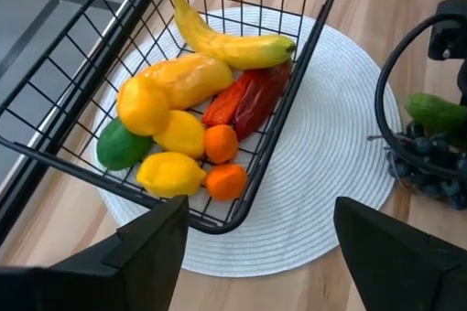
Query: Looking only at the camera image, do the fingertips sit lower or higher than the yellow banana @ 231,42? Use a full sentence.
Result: The fingertips are lower in the camera image.
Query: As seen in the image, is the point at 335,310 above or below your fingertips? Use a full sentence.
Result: In the image, the point at 335,310 is below the fingertips.
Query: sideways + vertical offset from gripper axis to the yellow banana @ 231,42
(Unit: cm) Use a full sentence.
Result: To center the yellow banana @ 231,42 on the tool axis, the gripper moves 2.2 cm to the left and 6.5 cm up.
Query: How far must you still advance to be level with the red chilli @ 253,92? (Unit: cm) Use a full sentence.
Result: Moving straight along its axis, the tool tip reaches the level of the red chilli @ 253,92 after 25.0 cm.
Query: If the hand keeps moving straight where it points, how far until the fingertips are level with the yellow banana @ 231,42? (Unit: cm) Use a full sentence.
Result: The forward offset of the yellow banana @ 231,42 from the gripper's fingertips along the approach axis is 26.9 cm.
